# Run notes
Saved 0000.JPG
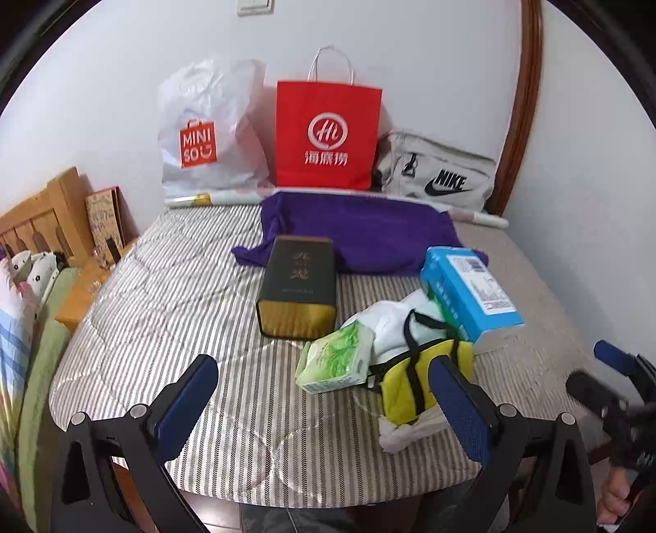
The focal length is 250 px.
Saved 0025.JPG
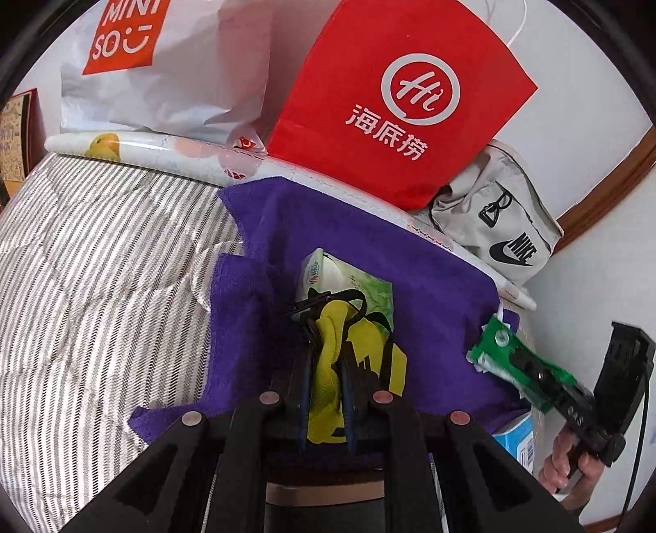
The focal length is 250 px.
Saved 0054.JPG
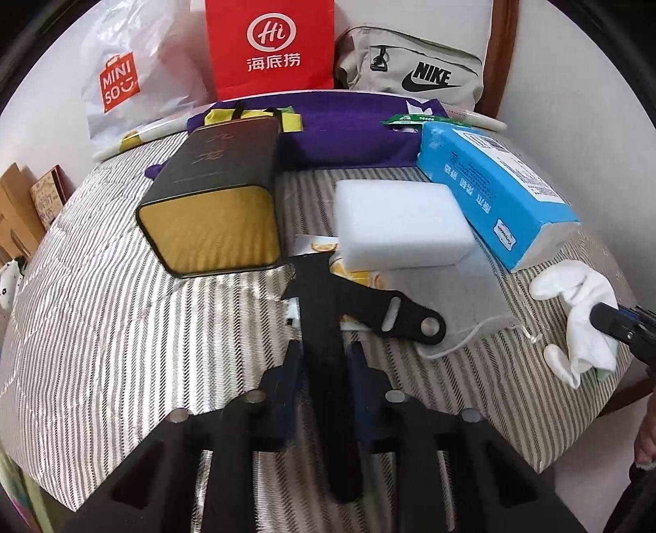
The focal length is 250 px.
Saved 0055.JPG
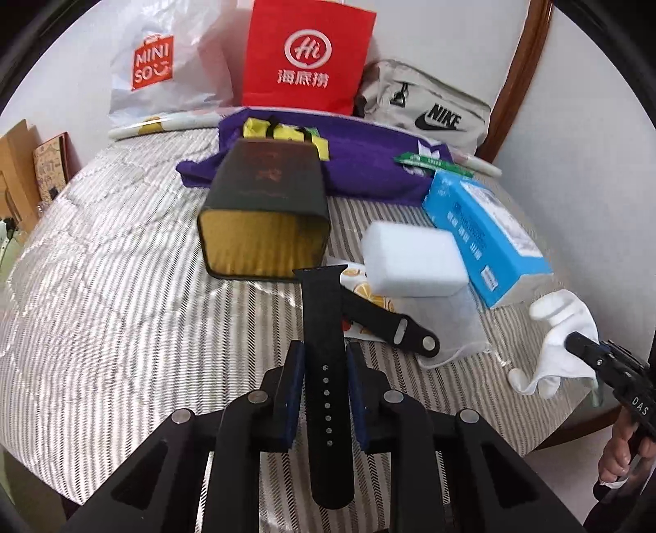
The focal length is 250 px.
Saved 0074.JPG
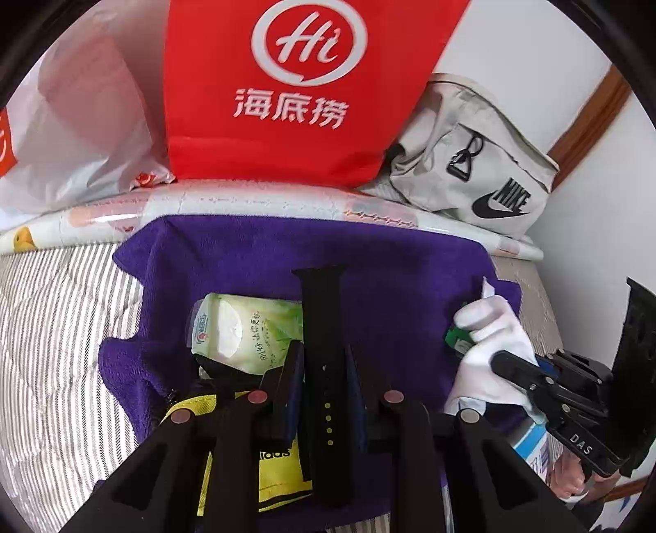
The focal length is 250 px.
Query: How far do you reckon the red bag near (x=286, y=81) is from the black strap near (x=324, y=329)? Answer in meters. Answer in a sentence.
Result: In the real scene, the red bag near (x=286, y=81) and the black strap near (x=324, y=329) are separated by 0.186 meters, point to point.
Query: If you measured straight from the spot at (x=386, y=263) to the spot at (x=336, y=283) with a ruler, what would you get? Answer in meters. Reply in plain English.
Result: Straight-line distance, the spot at (x=386, y=263) to the spot at (x=336, y=283): 0.100 meters.
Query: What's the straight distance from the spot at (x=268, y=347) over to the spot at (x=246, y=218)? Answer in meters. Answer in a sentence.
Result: The 3D distance between the spot at (x=268, y=347) and the spot at (x=246, y=218) comes to 0.093 meters.
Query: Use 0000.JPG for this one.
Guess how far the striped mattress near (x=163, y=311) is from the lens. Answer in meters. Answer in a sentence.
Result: Relative to the camera, the striped mattress near (x=163, y=311) sits at a depth of 0.285 meters.
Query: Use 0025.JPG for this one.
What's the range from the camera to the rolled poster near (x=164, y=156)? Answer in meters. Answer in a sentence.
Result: Seen from the camera, the rolled poster near (x=164, y=156) lies at a depth of 0.165 meters.
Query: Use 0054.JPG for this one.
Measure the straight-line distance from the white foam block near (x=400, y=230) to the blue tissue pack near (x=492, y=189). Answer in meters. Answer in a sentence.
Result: The blue tissue pack near (x=492, y=189) lies at a distance from the white foam block near (x=400, y=230) of about 0.097 meters.
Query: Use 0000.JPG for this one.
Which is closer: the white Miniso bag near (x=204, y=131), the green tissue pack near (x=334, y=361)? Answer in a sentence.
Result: Of the white Miniso bag near (x=204, y=131) and the green tissue pack near (x=334, y=361), nearest the camera position is the green tissue pack.
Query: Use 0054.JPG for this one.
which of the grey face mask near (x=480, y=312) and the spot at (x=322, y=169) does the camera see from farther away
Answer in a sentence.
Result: Of the grey face mask near (x=480, y=312) and the spot at (x=322, y=169), the more remote from the camera is the spot at (x=322, y=169).
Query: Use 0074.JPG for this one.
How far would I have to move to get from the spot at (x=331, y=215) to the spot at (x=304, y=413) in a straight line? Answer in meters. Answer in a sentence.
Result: The spot at (x=331, y=215) and the spot at (x=304, y=413) sit about 0.149 meters from each other.
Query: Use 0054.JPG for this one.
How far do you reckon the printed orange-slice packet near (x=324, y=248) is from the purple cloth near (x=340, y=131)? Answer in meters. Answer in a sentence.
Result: Measured point to point, the printed orange-slice packet near (x=324, y=248) and the purple cloth near (x=340, y=131) are 0.126 meters apart.
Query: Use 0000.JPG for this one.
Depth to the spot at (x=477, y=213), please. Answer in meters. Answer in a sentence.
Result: Seen from the camera, the spot at (x=477, y=213) lies at a depth of 0.550 meters.
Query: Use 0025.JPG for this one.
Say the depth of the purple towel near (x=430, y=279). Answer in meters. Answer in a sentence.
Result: The camera sees the purple towel near (x=430, y=279) at a depth of 0.277 meters.
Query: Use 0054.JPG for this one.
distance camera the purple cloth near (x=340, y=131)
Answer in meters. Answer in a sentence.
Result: The z-distance from the camera to the purple cloth near (x=340, y=131) is 0.203 meters.
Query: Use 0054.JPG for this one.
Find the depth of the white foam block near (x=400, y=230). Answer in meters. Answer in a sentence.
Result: Seen from the camera, the white foam block near (x=400, y=230) lies at a depth of 0.128 meters.
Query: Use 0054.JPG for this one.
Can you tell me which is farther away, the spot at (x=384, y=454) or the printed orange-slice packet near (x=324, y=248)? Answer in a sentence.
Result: Ranking the spot at (x=384, y=454) and the printed orange-slice packet near (x=324, y=248) by depth, the farther comes out as the printed orange-slice packet near (x=324, y=248).
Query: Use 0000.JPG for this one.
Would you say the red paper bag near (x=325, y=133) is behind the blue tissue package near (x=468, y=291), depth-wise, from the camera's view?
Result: yes
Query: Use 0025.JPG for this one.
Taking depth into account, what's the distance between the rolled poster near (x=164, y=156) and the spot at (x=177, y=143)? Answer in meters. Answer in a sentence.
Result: Measured in 3D, the distance from the rolled poster near (x=164, y=156) to the spot at (x=177, y=143) is 0.016 meters.
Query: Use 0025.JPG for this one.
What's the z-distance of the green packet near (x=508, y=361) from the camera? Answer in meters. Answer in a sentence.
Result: The distance between the camera and the green packet near (x=508, y=361) comes out to 0.198 meters.
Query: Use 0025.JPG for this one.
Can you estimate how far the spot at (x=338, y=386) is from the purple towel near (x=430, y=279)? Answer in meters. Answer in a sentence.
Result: The spot at (x=338, y=386) lies at a distance from the purple towel near (x=430, y=279) of about 0.218 meters.
